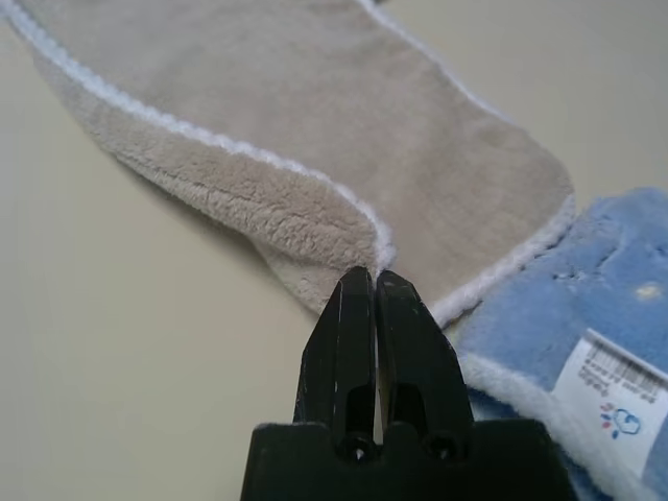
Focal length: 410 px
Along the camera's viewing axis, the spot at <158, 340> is 15.3 cm out.
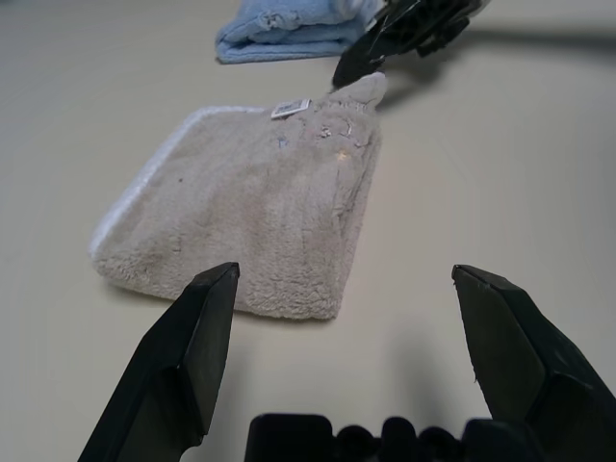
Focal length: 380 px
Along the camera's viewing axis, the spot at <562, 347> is 7.7 cm out.
